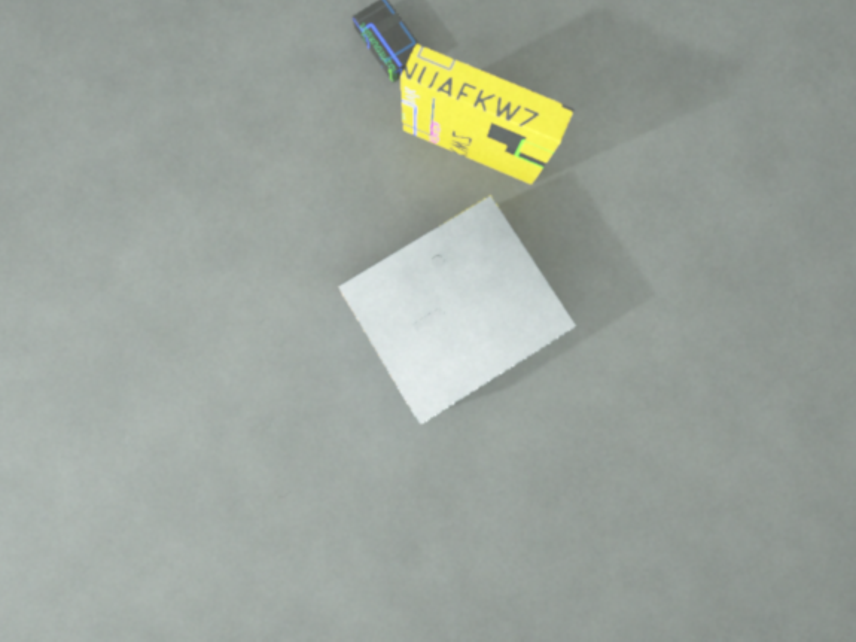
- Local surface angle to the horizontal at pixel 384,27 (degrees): 0
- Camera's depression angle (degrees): 86
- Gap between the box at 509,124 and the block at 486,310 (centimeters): 3.1
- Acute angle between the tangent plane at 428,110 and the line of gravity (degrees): 0
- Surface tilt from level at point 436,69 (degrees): 0
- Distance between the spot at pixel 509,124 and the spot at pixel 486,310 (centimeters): 11.3
